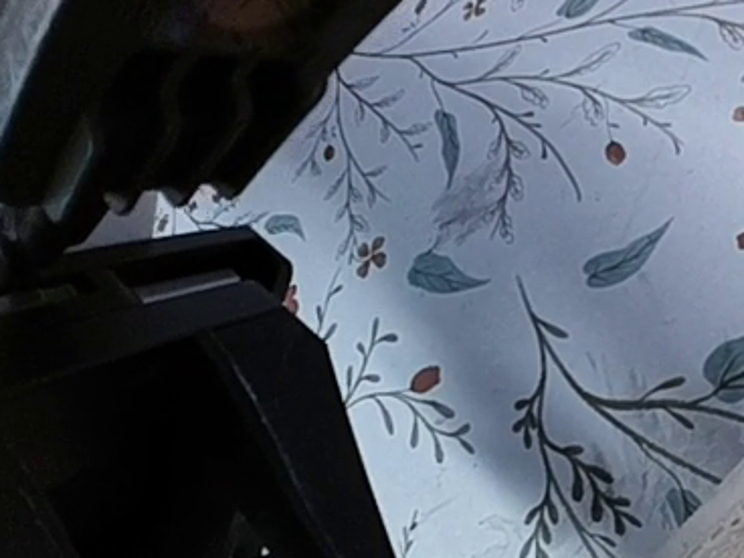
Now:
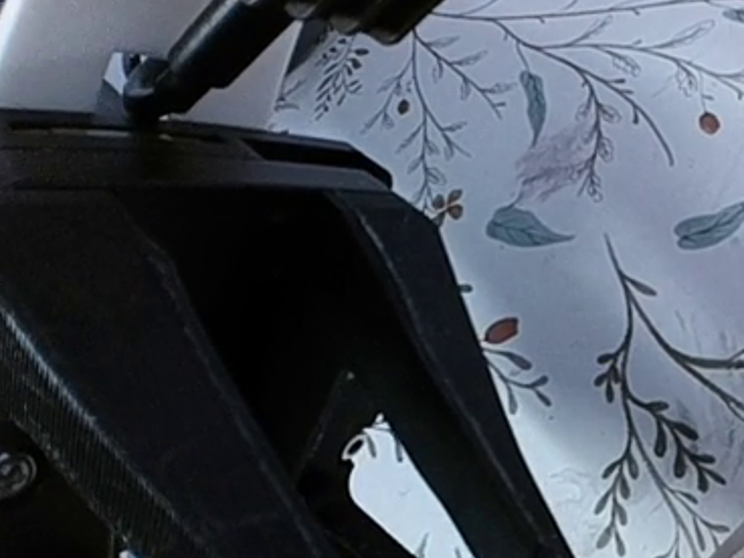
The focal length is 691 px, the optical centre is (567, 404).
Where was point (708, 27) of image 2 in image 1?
[614, 50]
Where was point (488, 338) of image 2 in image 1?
[413, 389]
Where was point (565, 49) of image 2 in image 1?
[476, 84]
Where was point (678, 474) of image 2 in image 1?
[595, 517]
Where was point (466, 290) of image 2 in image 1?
[392, 339]
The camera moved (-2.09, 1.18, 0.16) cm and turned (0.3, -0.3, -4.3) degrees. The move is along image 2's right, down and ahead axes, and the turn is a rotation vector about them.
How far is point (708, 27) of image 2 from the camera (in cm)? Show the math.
In image 1: (614, 50)
Lens distortion: too large to triangulate
Estimated depth ≈ 19.0 cm
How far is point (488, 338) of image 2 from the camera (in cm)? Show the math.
In image 1: (413, 389)
Lens distortion: small
With the camera's turn undone = (413, 389) rotated by (-0.3, 0.3, 4.3) degrees = (418, 381)
Parallax in x = 418 - 488 = -70 px
Pixels from centre = 418 - 567 = -149 px
Depth = (focal length · move right - pixels from centre · move ahead) / parallax = (691 · (-2.09) - (-149) · 0.16) / (-70) = (-1444.19 - (-23.84)) / (-70) = -1420.35 / (-70) = 20.3 cm
